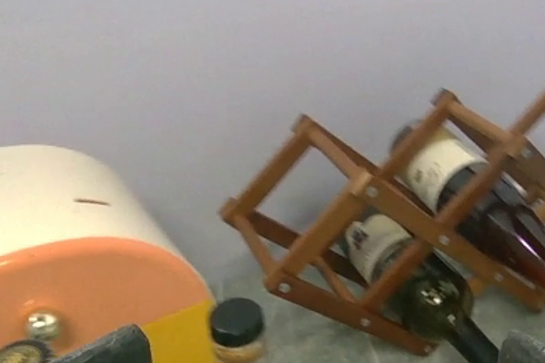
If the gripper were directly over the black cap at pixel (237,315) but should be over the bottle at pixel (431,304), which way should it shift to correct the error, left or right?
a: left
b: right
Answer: b
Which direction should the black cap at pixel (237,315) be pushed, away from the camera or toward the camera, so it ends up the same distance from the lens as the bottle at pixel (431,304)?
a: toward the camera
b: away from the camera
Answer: b
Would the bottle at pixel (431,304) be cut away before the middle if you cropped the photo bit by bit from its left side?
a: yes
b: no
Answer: b
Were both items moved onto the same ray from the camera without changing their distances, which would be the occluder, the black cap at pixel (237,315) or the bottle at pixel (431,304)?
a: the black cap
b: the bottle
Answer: a
